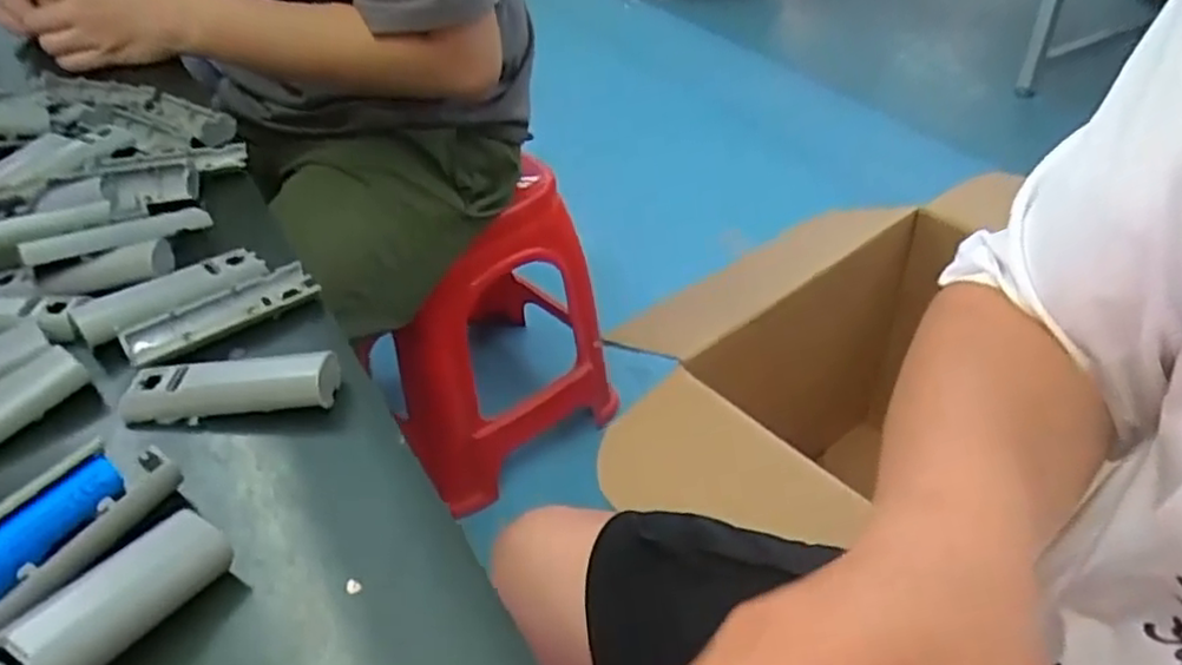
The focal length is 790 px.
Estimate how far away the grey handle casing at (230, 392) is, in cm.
40.1
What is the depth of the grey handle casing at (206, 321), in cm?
44.6
